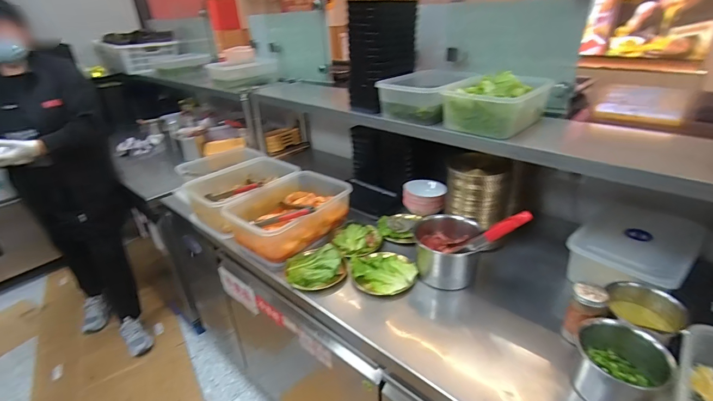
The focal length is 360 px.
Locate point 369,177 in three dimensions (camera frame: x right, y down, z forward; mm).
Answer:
(47, -83, 1317)

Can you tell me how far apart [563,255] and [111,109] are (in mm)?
2579

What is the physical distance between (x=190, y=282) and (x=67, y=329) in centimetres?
71.6

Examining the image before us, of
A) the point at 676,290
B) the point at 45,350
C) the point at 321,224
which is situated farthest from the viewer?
the point at 45,350

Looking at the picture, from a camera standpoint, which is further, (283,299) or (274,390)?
(274,390)

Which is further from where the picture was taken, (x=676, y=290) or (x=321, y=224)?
(x=321, y=224)

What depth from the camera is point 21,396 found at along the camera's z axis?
152.4cm

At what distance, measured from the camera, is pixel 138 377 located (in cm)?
164.2

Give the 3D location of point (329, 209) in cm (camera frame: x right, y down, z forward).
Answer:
(-8.3, 2.7, 109.0)

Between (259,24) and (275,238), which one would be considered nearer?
(275,238)

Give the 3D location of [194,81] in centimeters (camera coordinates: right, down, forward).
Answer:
(-94.5, -69.2, 209.1)

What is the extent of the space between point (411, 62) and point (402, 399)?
3.329 ft

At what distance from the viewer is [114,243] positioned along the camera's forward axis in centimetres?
161.5

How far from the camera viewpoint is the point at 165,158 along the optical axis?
7.254ft

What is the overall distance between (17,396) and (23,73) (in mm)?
1334

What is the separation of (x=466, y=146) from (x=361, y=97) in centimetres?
38.3

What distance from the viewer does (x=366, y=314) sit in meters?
0.837

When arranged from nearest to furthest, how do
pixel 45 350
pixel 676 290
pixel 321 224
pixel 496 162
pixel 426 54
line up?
pixel 676 290, pixel 496 162, pixel 321 224, pixel 426 54, pixel 45 350

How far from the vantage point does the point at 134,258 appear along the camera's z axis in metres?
1.820

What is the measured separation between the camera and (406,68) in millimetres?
1251

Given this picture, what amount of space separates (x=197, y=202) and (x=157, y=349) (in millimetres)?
1098

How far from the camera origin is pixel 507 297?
949 mm

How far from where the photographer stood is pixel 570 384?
638 millimetres
